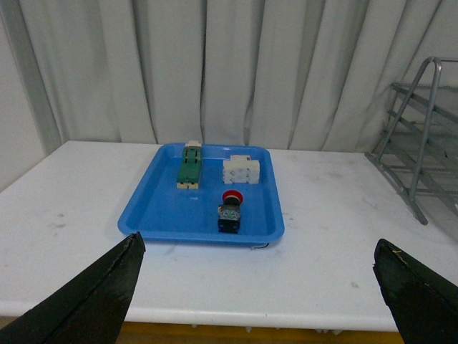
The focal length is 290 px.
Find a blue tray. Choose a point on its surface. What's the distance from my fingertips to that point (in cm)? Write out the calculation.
Where the fingertips would meet: at (253, 236), depth ≈ 10.2 cm
Blue tray: at (164, 207), depth ≈ 53.0 cm
Ahead = object depth - fingertip depth = 53.0 - 10.2 = 42.8 cm
Right of the fingertips ≈ -12.7 cm
Down from the fingertips ≈ 3.6 cm
Total distance = √(ahead² + right² + down²) = √(42.8² + (-12.7)² + 3.6²) = 44.8 cm
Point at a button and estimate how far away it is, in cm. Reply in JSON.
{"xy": [230, 211], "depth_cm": 47.6}
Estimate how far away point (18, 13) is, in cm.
58.6
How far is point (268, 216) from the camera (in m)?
0.497
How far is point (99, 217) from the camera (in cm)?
50.1
